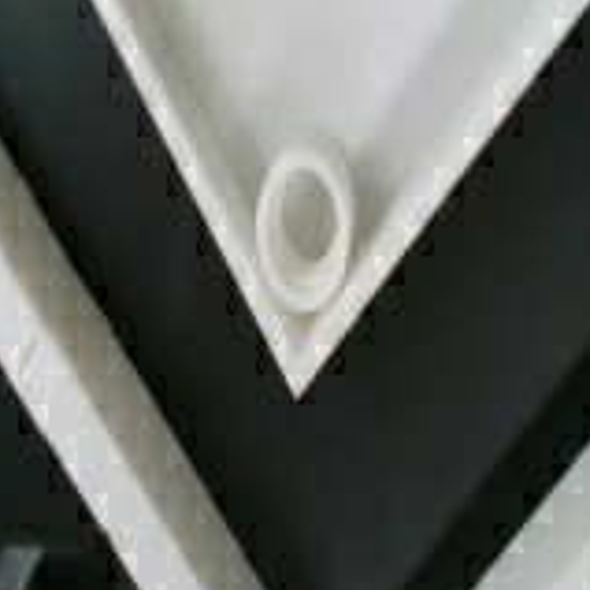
Q: depth of the surface at 432,254
(A) 22.6 cm
(B) 46.8 cm
A: A
Q: How far does the surface at 83,287 lie from the point of view of this shot?
(A) 25.3 cm
(B) 13.9 cm
A: A
Q: Depth to the surface at 588,502, please.
(A) 10.0 cm
(B) 4.6 cm
(C) 2.1 cm
(D) 21.7 cm
A: D
Q: Tell me the distance from the camera to the surface at 354,547.
(A) 14.6 cm
(B) 25.5 cm
A: B
Q: depth of the surface at 194,20
(A) 14.7 cm
(B) 22.3 cm
(C) 34.1 cm
A: B
Q: How far off is the surface at 354,547 from the surface at 432,254?
(A) 8.1 cm
(B) 3.7 cm
(C) 1.7 cm
A: A
Q: From this vantage point, how far off is the surface at 243,443?
(A) 25.5 cm
(B) 16.7 cm
(C) 10.9 cm
(D) 7.2 cm
A: A
